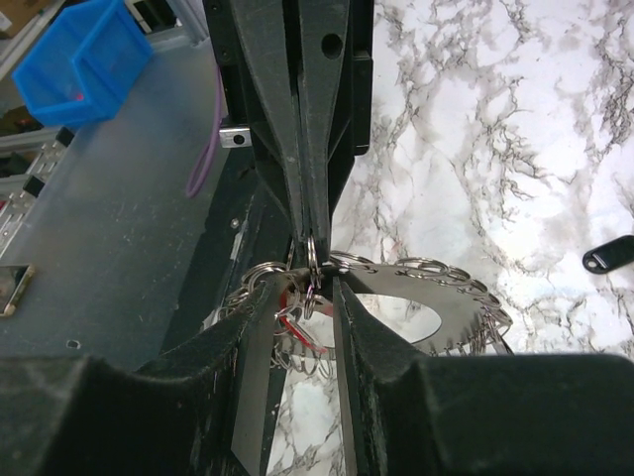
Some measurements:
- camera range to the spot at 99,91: 67.8 cm.
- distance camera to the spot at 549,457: 2.9 cm.
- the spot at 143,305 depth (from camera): 46.0 cm.
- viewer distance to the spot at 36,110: 69.6 cm.
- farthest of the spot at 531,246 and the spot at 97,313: The spot at 97,313.
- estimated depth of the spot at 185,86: 68.2 cm.
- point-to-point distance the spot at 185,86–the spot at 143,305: 41.4 cm.
